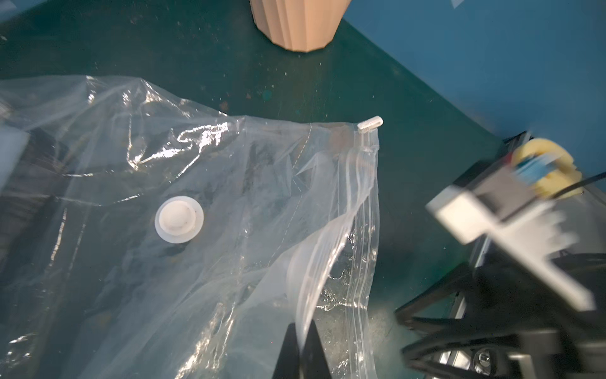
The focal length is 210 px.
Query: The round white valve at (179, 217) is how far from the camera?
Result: Close to 24.9 cm.
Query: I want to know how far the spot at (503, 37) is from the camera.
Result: The depth is 32.8 cm.
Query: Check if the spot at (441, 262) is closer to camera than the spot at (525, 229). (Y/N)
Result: N
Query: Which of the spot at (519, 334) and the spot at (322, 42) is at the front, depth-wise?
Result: The nearer one is the spot at (519, 334).
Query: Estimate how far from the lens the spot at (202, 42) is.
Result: I'd say 32.3 cm.
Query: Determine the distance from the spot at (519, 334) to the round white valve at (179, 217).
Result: approx 30.5 cm
